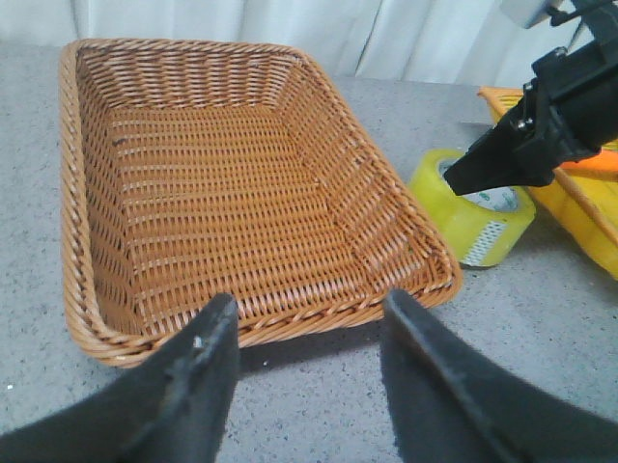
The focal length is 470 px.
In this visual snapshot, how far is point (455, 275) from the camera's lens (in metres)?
0.311

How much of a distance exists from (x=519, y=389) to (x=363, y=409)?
253 millimetres

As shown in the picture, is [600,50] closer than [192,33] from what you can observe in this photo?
Yes

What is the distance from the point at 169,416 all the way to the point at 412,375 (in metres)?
0.046

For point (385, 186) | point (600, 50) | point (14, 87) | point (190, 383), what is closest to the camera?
point (190, 383)

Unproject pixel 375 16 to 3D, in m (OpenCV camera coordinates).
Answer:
(0.081, -0.241, 0.591)

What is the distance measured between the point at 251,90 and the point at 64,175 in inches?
9.73

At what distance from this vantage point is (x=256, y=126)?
1.568 feet

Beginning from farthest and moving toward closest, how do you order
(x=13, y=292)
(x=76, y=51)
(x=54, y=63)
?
1. (x=54, y=63)
2. (x=76, y=51)
3. (x=13, y=292)

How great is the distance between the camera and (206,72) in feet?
1.553

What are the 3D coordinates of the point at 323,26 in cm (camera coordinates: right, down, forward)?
(1.7, -22.4, 57.6)

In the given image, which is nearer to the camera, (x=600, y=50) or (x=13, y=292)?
(x=600, y=50)

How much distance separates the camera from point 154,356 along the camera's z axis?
8.0 centimetres

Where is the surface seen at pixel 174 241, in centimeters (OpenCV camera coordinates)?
(-9.8, 2.1, 34.5)

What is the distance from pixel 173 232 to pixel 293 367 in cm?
13.1

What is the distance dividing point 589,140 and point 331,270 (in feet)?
0.618

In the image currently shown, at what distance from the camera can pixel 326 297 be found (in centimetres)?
34.0

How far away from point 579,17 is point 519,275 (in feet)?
0.746

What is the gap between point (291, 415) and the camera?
0.948 ft

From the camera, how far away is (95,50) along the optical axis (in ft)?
1.382

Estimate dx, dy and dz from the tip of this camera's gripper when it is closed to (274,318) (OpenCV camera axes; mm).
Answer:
(-18, 24, 137)

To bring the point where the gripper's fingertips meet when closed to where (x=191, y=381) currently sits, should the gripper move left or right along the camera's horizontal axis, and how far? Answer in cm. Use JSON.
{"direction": "left", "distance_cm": 1.7}

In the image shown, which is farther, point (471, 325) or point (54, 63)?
point (54, 63)

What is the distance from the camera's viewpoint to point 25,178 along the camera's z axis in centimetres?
37.7

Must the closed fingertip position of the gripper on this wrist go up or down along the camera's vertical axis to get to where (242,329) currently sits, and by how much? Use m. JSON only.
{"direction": "down", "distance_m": 0.028}

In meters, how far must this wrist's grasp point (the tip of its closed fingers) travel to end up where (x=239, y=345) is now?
0.134

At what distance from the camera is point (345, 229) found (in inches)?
15.40
